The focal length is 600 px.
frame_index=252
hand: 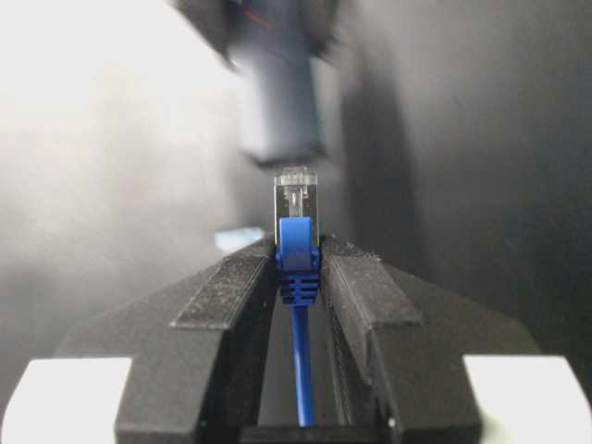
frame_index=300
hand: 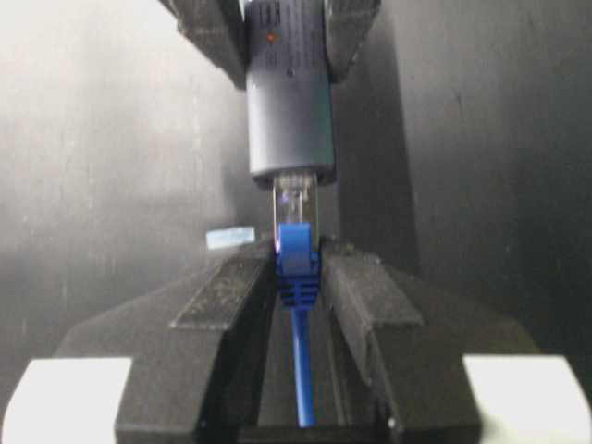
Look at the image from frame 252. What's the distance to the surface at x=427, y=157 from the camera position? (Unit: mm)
222mm
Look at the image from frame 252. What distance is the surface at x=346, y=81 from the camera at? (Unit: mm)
234mm
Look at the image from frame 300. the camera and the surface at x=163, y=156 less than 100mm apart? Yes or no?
No
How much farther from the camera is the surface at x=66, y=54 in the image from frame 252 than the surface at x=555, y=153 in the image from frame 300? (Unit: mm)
40mm
